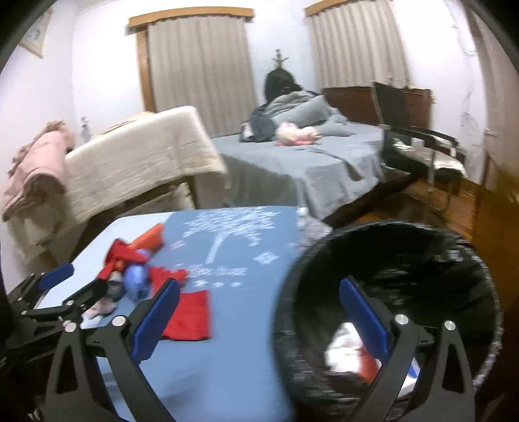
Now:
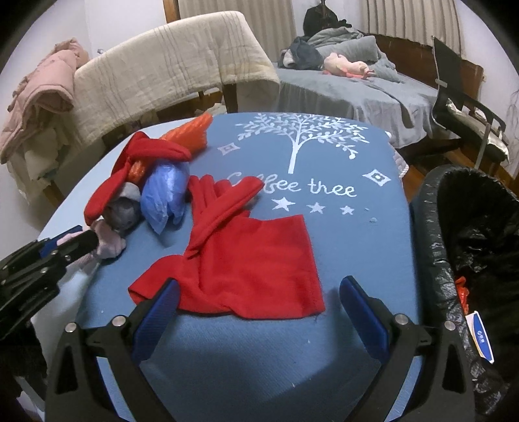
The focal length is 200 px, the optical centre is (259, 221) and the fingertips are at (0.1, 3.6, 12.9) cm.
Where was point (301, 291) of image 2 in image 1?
[199, 327]
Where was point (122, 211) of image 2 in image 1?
[112, 288]
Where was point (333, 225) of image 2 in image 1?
[227, 293]
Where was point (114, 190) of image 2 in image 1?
[107, 276]
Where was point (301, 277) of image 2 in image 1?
[202, 321]
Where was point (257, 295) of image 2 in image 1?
[181, 329]
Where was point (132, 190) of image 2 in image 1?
[118, 276]
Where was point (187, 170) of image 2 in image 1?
[148, 264]
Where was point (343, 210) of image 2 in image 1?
[234, 285]
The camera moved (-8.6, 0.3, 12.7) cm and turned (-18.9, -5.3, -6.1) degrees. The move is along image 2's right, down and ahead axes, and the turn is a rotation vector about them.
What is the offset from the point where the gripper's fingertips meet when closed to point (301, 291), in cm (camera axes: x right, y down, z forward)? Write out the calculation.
In image 1: (199, 327)
Lens distortion: too large to triangulate
Depth ~ 11.4 cm
Right of the camera ~ 2.5 cm
Down from the camera ~ 4.2 cm
Offset = (right, down, depth) - fingertips = (2.5, 4.2, 11.4) - (0.1, 3.6, 12.9) = (2.4, 0.6, -1.5) cm
Would the fingertips close on that exact spot? maybe
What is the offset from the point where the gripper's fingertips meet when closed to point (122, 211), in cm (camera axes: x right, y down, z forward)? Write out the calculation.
In image 1: (112, 288)
Lens distortion: too large to triangulate
Depth ~ 15.6 cm
Right of the camera ~ -13.0 cm
Down from the camera ~ -0.9 cm
Offset = (right, down, depth) - fingertips = (-13.0, -0.9, 15.6) - (0.1, 3.6, 12.9) = (-13.1, -4.5, 2.7) cm
Would the fingertips close on that exact spot? no
